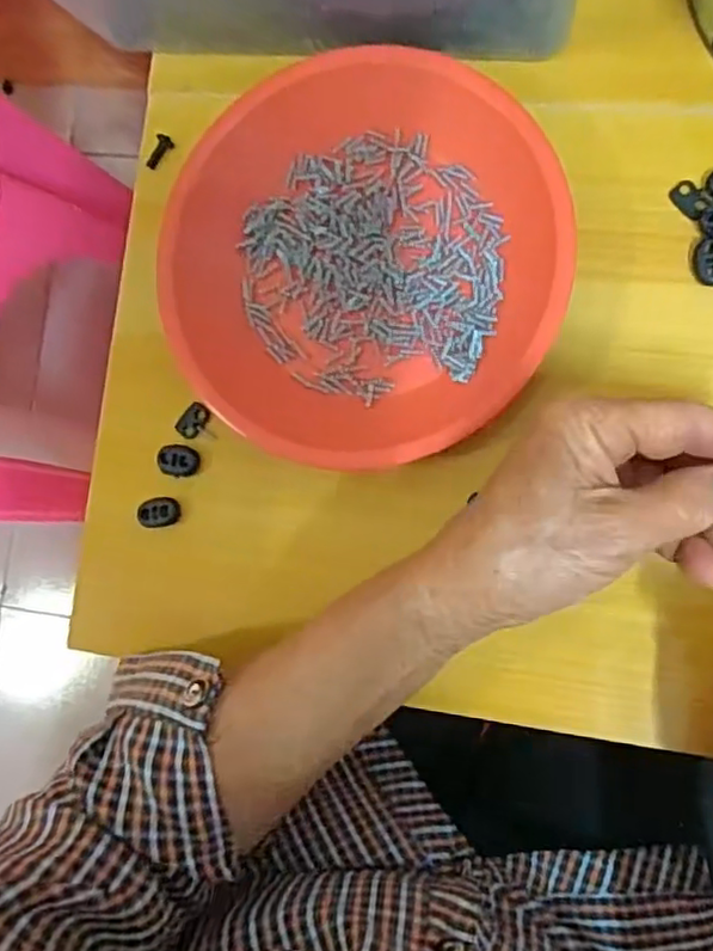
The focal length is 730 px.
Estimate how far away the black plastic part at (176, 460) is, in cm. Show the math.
Edge pixels: (156, 460), (201, 460)
Real span: about 2.3 cm
Span in the image = 201 - 156 = 45 px
Depth = focal length * real span / span in the image = 730 * 2.3 / 45 = 37.3 cm
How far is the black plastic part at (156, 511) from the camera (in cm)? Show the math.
Edge pixels: (136, 513), (182, 513)
Real span: about 2.3 cm
Span in the image = 182 - 136 = 46 px
Depth = focal length * real span / span in the image = 730 * 2.3 / 46 = 36.5 cm
